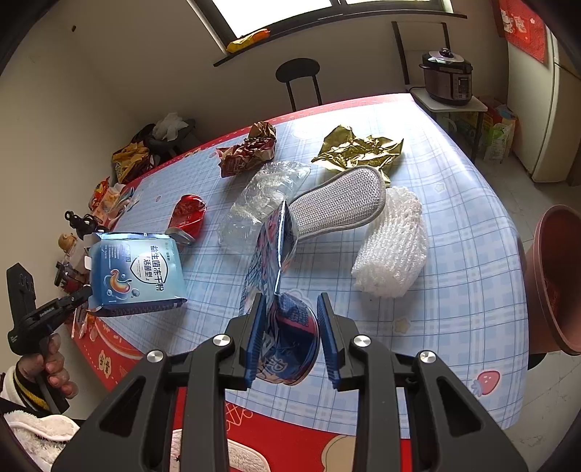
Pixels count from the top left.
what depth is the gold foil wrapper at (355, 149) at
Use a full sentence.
The gold foil wrapper at (355, 149) lies at roughly 340 mm from the camera.
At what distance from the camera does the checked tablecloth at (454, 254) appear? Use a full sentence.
Measured from the camera, the checked tablecloth at (454, 254) is 200 mm away.
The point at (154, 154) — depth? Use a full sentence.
The point at (154, 154) sits 1101 mm from the camera.
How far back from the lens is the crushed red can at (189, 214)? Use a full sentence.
The crushed red can at (189, 214) has a depth from the camera of 414 mm.
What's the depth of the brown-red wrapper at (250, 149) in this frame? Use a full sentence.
From the look of it, the brown-red wrapper at (250, 149) is 415 mm from the camera.
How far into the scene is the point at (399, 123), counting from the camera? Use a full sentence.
The point at (399, 123) lies at roughly 355 mm from the camera.
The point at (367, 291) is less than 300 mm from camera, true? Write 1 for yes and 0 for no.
1
